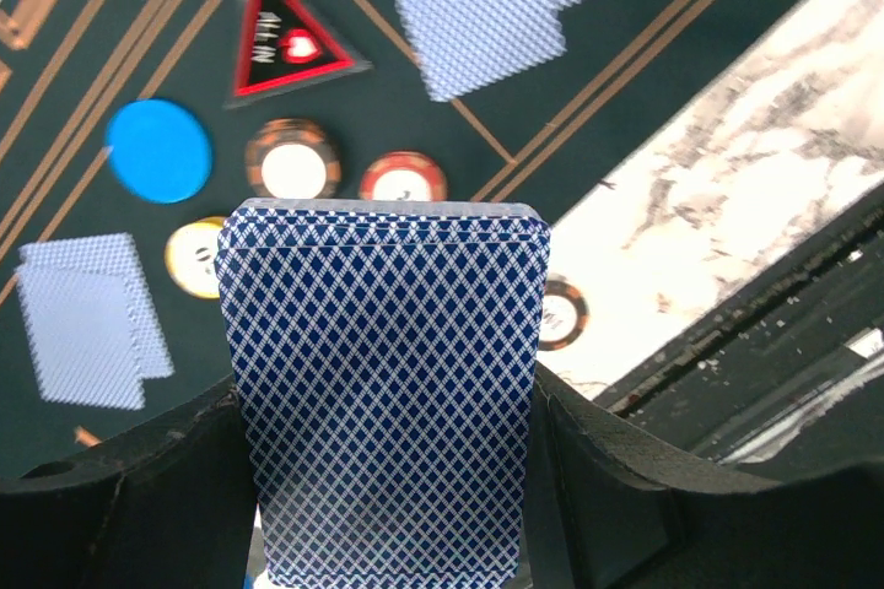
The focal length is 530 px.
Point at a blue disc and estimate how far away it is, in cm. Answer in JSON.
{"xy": [156, 151], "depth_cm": 26.2}
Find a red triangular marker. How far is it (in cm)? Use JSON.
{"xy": [286, 47], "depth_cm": 24.2}
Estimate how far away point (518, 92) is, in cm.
24.9
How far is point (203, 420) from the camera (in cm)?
9.5
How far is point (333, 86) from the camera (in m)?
0.252
